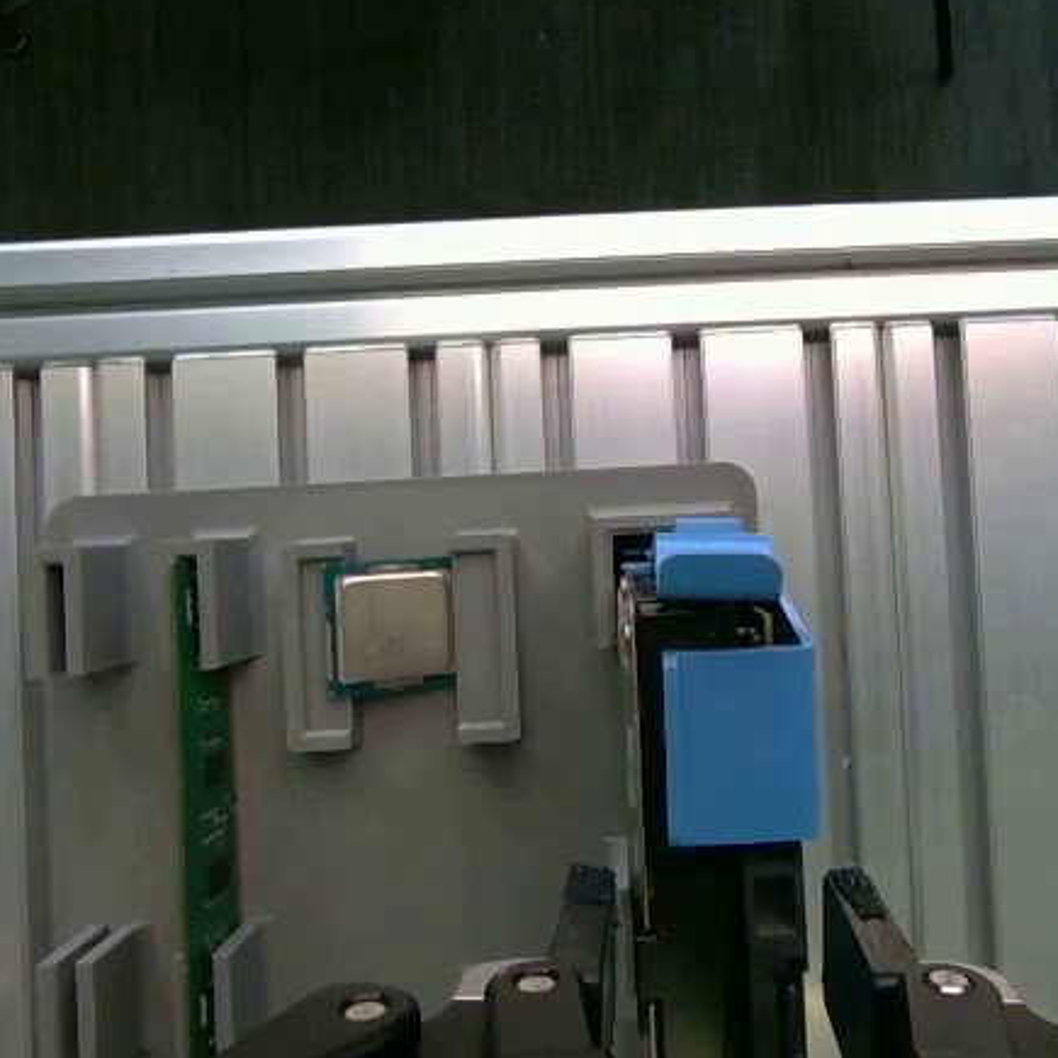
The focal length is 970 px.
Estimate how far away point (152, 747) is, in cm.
27.1
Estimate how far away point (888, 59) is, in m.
1.131
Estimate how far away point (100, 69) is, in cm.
110.4
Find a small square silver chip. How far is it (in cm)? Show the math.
Pixel: (395, 611)
Edge pixels: (394, 567), (394, 684)
Size in the image = 684 − 567 = 117 px
Physical size ≈ 3.2 cm
Distance = focal length × physical size ÷ size in the image = 970 × 3.2 ÷ 117 = 26.5 cm
